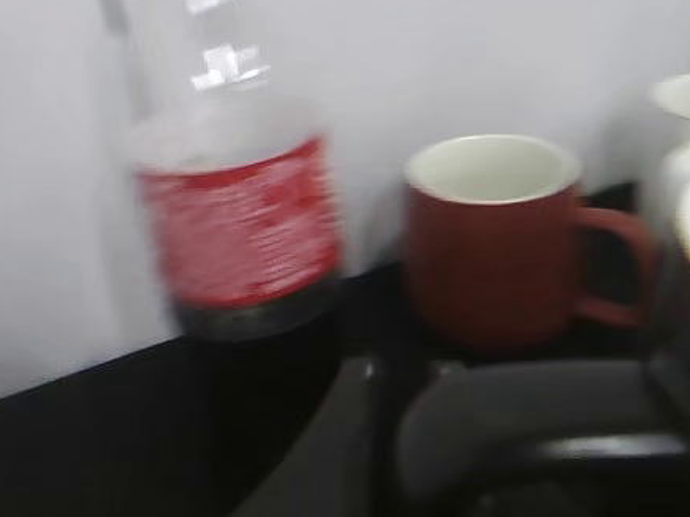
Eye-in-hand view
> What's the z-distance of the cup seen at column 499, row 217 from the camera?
Estimated at 35.1 centimetres.
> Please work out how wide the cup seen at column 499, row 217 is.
I'd estimate 11.2 centimetres.
